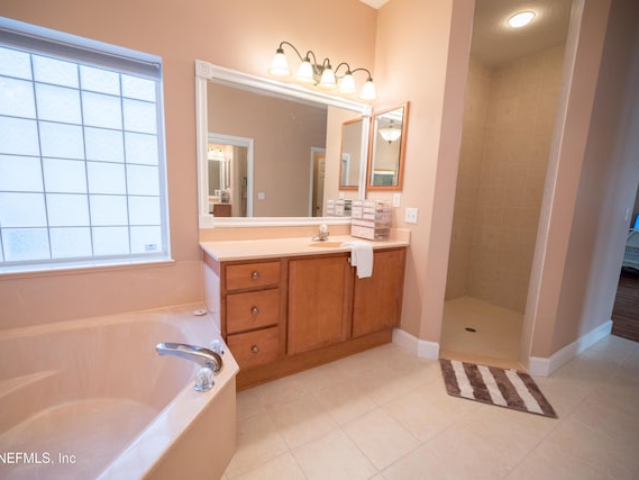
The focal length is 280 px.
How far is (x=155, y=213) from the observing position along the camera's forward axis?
73.7 inches

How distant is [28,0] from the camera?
4.33 feet

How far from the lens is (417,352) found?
7.24 ft

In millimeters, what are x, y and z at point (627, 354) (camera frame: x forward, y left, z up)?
(2370, -2486, -926)

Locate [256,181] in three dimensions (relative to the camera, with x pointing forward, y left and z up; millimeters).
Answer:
(2099, 474, 438)

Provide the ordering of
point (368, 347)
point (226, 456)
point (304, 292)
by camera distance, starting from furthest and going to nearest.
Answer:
point (368, 347) > point (304, 292) > point (226, 456)

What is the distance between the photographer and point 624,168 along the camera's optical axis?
2.28 metres

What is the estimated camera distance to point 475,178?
335 centimetres

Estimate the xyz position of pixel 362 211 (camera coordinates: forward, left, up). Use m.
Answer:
(2.37, -0.35, 0.24)

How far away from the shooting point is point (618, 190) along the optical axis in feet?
7.47

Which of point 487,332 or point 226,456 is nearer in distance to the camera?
point 226,456

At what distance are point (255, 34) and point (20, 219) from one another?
1.81m

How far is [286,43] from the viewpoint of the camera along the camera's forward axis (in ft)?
6.58

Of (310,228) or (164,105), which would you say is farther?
(310,228)

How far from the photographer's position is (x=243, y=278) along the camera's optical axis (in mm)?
1549

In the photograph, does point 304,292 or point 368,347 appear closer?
point 304,292

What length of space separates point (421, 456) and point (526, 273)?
8.23 feet

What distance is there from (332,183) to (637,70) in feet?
7.57

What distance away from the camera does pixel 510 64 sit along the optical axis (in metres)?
3.11

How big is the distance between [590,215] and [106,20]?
3.27 meters

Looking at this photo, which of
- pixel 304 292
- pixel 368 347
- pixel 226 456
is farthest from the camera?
pixel 368 347

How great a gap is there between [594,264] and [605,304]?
62 centimetres

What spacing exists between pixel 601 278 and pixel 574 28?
1.88 metres
